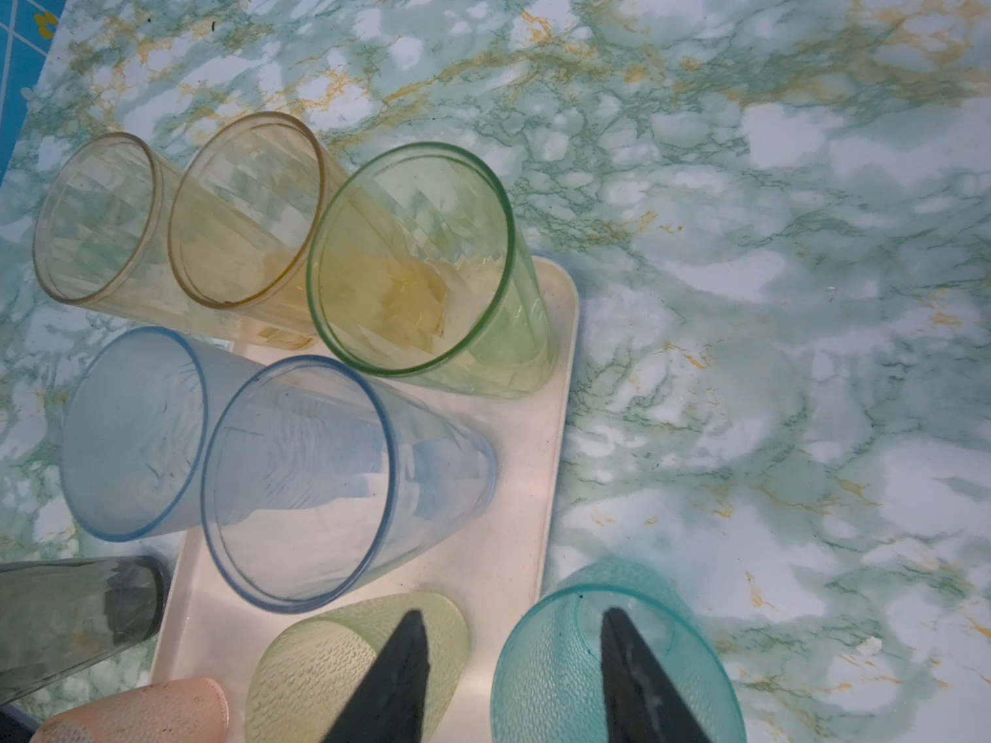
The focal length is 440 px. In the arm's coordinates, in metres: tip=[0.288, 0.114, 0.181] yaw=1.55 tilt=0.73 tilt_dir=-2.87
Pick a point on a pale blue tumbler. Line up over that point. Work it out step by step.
Pale blue tumbler: at (548, 716)
Spot straight below the gripper: (559, 567)
Offset right in the picture ≈ -0.001 m
Offset up in the picture ≈ -0.040 m
Picture right, in the arm's axes = (cos(yaw), sin(yaw)) = (cos(1.55), sin(1.55)) = (0.021, 1.000)
Picture up, in the arm's axes = (-sin(yaw), cos(yaw)) = (-1.000, 0.021)
Move = offset right × picture right + offset up × picture up = -0.001 × (0.021, 1.000) + (-0.040) × (-1.000, 0.021) = (0.040, -0.002) m
Target = tip + move = (0.288, 0.114) + (0.040, -0.002) = (0.328, 0.112) m
Distance to move = √(0.040² + (-0.002)²) = 0.040 m
Already lined up (within 0.02 m)? 0.040 ≥ 0.02, so no
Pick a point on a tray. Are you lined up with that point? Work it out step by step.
Tray: at (483, 566)
Spot straight below the gripper: (559, 567)
Offset right in the picture ≈ -0.057 m
Offset up in the picture ≈ -0.012 m
Picture right, in the arm's axes = (cos(yaw), sin(yaw)) = (cos(1.55), sin(1.55)) = (0.021, 1.000)
Picture up, in the arm's axes = (-sin(yaw), cos(yaw)) = (-1.000, 0.021)
Move = offset right × picture right + offset up × picture up = -0.057 × (0.021, 1.000) + (-0.012) × (-1.000, 0.021) = (0.011, -0.057) m
Target = tip + move = (0.288, 0.114) + (0.011, -0.057) = (0.299, 0.057) m
Distance to move = √(0.011² + (-0.057)²) = 0.058 m
Lined up (within 0.02 m)? 0.058 ≥ 0.02, so no
